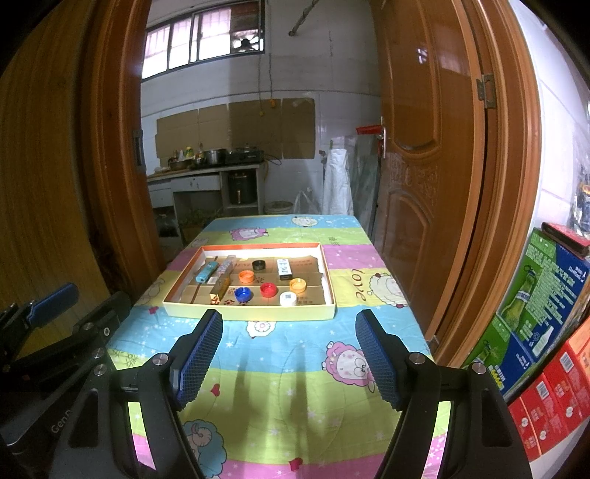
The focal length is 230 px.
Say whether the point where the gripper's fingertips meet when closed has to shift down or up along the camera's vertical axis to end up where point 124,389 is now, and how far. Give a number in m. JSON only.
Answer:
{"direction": "down", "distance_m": 0.017}

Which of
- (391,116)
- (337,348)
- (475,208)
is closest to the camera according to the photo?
(337,348)

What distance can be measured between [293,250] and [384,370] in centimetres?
47.5

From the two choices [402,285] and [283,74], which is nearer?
[402,285]

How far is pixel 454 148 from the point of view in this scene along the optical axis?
0.483 meters

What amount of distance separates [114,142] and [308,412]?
0.553m

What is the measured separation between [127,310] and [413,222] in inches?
37.56

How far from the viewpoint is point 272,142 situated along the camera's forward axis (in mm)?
2143

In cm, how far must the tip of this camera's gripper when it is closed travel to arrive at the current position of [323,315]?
24.0

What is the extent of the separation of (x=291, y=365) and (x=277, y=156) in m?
2.242

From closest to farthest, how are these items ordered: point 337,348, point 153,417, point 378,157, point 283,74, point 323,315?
point 153,417
point 337,348
point 323,315
point 378,157
point 283,74

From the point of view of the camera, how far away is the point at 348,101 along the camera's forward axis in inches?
76.15

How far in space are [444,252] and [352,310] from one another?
450 millimetres

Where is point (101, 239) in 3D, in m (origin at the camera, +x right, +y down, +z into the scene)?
(-0.384, -0.026, 0.344)

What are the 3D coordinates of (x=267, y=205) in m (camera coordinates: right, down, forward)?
(-0.236, -0.483, 2.277)

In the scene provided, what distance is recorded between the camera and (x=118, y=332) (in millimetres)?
309

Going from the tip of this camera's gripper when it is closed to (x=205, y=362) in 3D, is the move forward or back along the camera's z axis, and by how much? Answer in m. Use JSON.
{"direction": "back", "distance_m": 0.040}

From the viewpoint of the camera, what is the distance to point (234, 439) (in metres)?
0.184

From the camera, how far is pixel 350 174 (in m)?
1.833

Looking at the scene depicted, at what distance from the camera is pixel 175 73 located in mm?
1723

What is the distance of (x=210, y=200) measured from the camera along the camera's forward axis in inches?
80.01

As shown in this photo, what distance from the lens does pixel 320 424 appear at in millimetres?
203

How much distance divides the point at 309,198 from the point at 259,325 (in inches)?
56.86

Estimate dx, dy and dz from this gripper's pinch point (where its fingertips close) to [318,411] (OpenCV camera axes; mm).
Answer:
(32, 150, 90)

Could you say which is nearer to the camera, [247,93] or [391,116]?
[391,116]

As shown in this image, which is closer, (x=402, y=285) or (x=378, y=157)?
(x=402, y=285)

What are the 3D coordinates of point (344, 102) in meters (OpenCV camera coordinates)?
(0.554, -1.555, 1.943)
